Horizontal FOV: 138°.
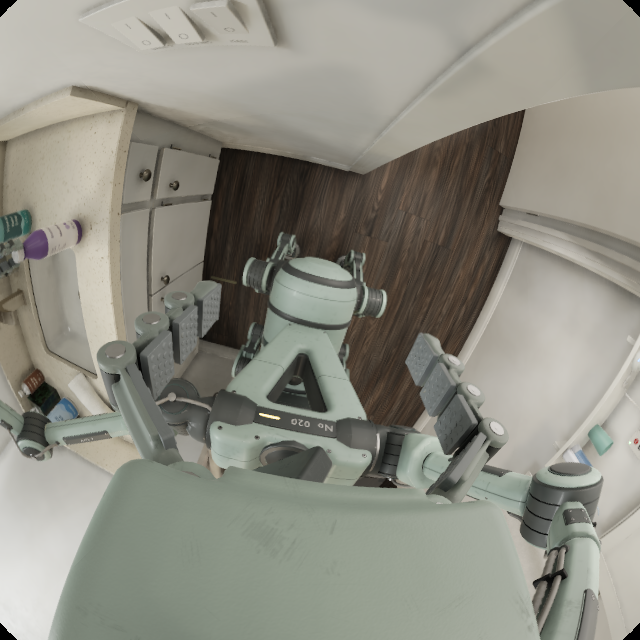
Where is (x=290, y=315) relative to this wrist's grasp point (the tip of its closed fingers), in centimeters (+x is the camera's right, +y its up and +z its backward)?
(-8.2, 1.6, -58.8)

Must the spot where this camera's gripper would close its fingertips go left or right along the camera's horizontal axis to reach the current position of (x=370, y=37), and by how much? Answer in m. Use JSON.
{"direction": "right", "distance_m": 0.042}

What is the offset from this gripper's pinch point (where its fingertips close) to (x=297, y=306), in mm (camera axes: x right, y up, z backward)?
(-61, 40, -572)

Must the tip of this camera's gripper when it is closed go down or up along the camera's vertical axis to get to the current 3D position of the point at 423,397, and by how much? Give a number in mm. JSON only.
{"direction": "down", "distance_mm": 37}

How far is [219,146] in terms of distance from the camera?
0.931 meters

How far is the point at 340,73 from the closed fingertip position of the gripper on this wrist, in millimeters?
292

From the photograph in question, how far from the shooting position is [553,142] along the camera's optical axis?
0.671 metres

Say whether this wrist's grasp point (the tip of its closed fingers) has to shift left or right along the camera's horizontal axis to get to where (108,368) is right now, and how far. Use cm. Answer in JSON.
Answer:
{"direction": "left", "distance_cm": 6.6}

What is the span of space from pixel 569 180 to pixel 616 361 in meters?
0.713

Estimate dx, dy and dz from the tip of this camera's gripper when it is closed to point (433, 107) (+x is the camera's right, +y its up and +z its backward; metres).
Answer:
(0.130, 0.246, -0.066)

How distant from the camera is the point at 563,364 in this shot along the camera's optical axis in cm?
75.1

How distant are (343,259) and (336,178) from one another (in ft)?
1.301

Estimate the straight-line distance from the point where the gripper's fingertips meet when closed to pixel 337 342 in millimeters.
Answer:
665

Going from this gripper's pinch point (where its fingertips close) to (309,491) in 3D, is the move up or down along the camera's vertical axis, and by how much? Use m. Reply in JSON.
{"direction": "down", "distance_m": 0.030}

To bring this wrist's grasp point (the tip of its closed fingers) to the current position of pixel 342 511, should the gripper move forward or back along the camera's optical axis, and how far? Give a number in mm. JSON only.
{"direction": "back", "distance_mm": 112}

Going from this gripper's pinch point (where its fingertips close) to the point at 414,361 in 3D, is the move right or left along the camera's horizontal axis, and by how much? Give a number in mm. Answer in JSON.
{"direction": "right", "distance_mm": 56}

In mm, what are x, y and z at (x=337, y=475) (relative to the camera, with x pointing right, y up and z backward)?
(30, -265, -399)

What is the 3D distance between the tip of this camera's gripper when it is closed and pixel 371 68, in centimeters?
26.9

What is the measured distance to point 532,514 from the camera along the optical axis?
14.9cm

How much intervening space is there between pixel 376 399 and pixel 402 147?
5.131ft
